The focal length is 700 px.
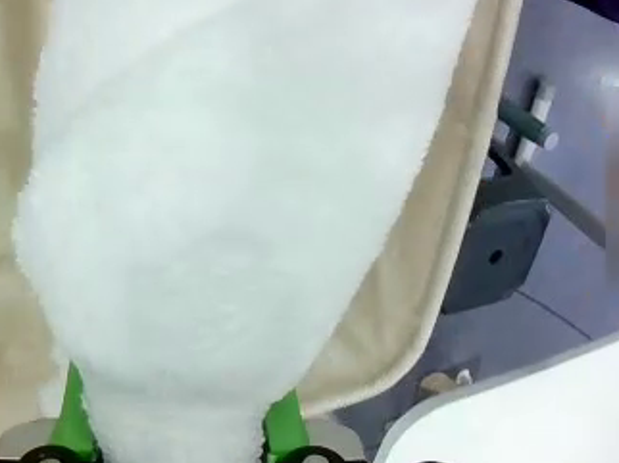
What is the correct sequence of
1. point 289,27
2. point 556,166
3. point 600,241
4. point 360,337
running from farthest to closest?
point 556,166, point 600,241, point 360,337, point 289,27

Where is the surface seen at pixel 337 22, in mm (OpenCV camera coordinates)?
(5, -32, 102)

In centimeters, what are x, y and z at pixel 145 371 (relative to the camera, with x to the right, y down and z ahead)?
(-2.7, 2.4, 11.3)

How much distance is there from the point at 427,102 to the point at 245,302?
0.046m

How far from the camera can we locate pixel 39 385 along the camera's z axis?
28.8 centimetres

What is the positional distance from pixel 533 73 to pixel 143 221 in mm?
1640

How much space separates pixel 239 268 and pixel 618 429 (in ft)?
3.770

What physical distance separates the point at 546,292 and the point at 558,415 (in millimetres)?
1472

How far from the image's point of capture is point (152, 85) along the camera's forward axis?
10.2 centimetres

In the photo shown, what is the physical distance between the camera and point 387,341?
339 millimetres

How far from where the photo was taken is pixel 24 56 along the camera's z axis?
28.4 centimetres

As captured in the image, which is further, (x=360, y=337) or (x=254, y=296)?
(x=360, y=337)

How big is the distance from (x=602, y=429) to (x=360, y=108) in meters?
1.081

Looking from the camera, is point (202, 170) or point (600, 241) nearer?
point (202, 170)

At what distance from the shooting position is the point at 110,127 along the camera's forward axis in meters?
0.105

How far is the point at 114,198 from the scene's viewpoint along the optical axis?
10.6 cm

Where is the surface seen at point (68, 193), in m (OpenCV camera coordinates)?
(-0.039, -0.006, 0.109)

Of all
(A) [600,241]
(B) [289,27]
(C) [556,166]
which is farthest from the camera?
(C) [556,166]

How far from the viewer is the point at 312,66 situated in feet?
0.340

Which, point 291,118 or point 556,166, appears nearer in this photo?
point 291,118

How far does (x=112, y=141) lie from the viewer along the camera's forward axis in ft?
0.344

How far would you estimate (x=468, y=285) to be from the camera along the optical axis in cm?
143.8
